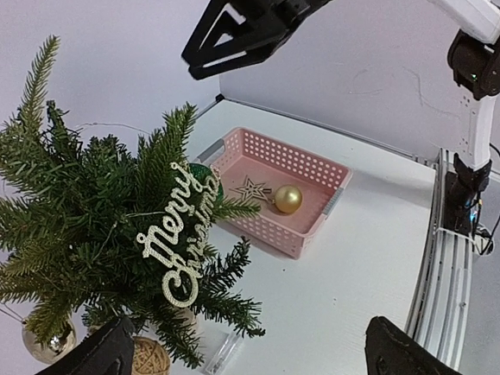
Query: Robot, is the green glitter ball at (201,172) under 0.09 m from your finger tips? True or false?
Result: False
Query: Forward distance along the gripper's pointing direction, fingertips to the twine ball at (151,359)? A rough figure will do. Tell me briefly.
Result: 0.05 m in the pointing direction.
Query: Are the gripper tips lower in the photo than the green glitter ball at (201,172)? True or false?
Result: True.
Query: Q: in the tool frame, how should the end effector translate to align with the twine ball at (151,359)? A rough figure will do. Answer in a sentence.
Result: Move 0.08 m left and 0.12 m down.
